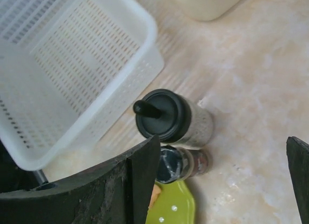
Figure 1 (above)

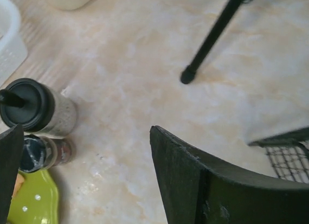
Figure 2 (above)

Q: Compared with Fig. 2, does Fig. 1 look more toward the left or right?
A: left
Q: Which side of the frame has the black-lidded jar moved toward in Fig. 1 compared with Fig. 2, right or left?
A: right
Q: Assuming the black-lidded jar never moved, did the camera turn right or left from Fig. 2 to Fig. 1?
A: left
